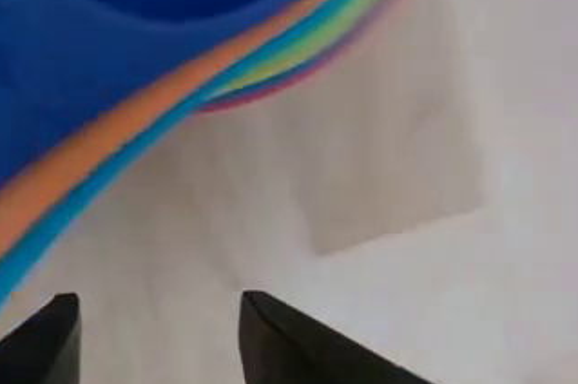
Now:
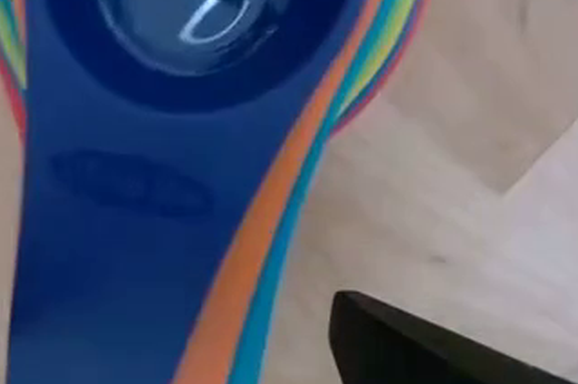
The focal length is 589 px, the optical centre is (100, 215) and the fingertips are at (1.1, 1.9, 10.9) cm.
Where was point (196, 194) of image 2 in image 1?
[44, 79]
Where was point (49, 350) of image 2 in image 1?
out of view
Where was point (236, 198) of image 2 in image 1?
[82, 106]
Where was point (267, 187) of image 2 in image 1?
[118, 113]
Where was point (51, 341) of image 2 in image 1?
out of view
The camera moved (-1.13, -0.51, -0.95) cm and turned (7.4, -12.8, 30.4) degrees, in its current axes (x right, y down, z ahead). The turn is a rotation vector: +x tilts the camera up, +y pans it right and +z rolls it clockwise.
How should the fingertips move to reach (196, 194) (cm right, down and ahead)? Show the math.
Match in image 1: (44, 79)
Lens distortion: small
Without the rotation = (44, 79) rotated by (-7.4, 12.8, -30.4) degrees = (130, 167)
Disparity in x = 130 - 196 = -66 px
Pixels from centre = 130 - 100 = 30 px
Depth = (focal length * move right - pixels from centre * move ahead) / disparity = (589 * (-1.13) - 30 * (-0.95)) / (-66) = (-665.57 - (-28.5)) / (-66) = -637.07 / (-66) = 9.7 cm
Right of the camera = (x - centre x) * depth / focal length = (196 - 100) * 9.7 / 589 = 1.6 cm
Down from the camera = (y - centre y) * depth / focal length = (194 - 215) * 9.7 / 589 = -0.3 cm
From the fingertips = (right, down, depth) - fingertips = (1.6, -0.3, 9.7) - (1.1, 1.9, 10.9) = (0.5, -2.2, -1.2) cm
Would closing now pinch that exact spot? no
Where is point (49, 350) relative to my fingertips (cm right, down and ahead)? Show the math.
Match in image 1: out of view, so can't triangulate
Depth ~ 11.2 cm
Right of the camera = (x - centre x) * depth / focal length = (49 - 100) * 11.2 / 589 = -1.0 cm
Down from the camera = (y - centre y) * depth / focal length = (350 - 215) * 11.2 / 589 = 2.6 cm
From the fingertips = (right, down, depth) - fingertips = (-1.0, 2.6, 11.2) - (1.1, 1.9, 10.9) = (-2.1, 0.7, 0.3) cm
Would closing now pinch that exact spot? maybe
